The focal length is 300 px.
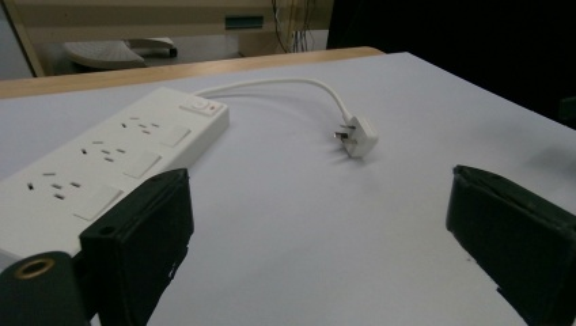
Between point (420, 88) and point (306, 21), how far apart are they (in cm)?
129.5

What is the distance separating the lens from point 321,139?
34.2cm

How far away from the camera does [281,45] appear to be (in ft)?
5.387

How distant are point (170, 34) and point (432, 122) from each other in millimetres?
1280

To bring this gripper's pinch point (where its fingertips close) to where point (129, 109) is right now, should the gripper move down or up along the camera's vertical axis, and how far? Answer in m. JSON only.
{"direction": "up", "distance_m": 0.061}

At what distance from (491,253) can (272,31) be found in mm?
1666

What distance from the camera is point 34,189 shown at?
0.658 ft

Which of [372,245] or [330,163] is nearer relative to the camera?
[372,245]

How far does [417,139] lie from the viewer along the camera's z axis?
14.65 inches

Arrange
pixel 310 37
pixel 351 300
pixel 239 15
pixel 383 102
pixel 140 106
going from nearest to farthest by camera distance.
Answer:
pixel 351 300 < pixel 140 106 < pixel 383 102 < pixel 239 15 < pixel 310 37

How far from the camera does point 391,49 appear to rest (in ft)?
4.324

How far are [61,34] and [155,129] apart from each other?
1.199 m

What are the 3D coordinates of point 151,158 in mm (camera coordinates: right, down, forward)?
(-112, -4, 240)

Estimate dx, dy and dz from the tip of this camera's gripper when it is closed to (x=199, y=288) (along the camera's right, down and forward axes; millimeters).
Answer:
(-67, 73, 76)

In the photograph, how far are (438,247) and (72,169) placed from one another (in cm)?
29.3

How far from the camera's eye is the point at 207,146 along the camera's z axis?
29.6 centimetres

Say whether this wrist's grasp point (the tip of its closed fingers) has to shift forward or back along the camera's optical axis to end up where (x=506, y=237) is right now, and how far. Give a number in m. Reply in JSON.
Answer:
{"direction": "back", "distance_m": 0.042}

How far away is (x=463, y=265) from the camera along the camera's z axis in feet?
0.757

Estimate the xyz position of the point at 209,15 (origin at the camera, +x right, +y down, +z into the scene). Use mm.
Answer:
(-362, -682, 1355)

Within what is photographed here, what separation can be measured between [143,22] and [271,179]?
1279 mm

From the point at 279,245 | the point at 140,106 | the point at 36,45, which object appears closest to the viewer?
the point at 279,245

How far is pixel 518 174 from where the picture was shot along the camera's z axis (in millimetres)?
340

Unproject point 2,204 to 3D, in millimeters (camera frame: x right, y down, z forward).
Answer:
(-183, 26, 188)

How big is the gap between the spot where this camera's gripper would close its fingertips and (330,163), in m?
0.198

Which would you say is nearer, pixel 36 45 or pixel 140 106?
pixel 140 106

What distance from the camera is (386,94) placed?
46.5cm

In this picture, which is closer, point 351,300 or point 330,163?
point 351,300
